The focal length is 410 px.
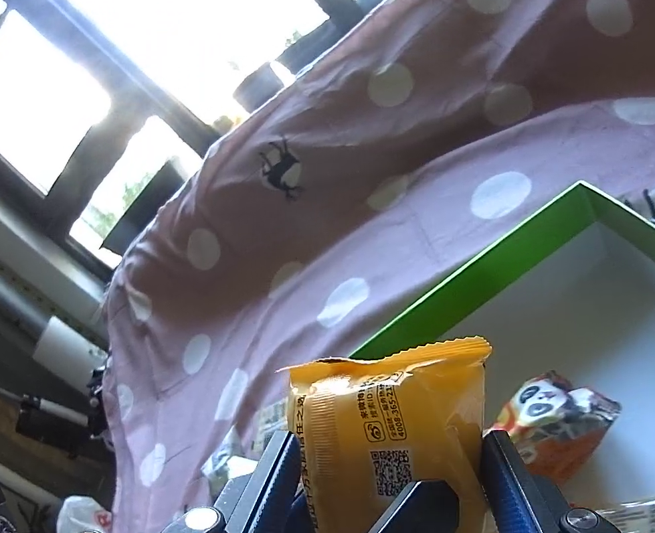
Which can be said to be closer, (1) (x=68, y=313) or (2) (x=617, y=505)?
(2) (x=617, y=505)

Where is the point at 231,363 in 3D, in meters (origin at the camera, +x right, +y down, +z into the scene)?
(-0.138, 0.131, 0.560)

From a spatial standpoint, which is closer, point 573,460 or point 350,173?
point 573,460

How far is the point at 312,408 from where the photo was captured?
11.7cm

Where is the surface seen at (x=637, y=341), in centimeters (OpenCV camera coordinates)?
(18.7, 3.9, 19.7)

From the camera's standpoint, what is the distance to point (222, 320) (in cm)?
66.8

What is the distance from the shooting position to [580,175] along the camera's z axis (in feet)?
1.08

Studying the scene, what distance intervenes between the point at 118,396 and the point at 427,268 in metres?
0.63

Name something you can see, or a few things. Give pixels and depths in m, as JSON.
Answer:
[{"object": "panda-print orange packet", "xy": [560, 424], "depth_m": 0.159}, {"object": "white plastic bag", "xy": [78, 517], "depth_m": 0.713}]

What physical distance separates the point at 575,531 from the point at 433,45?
1.917 feet

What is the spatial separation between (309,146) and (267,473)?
546mm

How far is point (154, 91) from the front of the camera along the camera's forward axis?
1117 mm

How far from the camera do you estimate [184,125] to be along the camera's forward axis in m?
1.20

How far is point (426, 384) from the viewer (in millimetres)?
99

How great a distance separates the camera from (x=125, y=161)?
4.239ft

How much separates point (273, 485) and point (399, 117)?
0.53 metres

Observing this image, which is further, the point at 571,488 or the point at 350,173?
the point at 350,173

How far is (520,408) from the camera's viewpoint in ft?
0.60
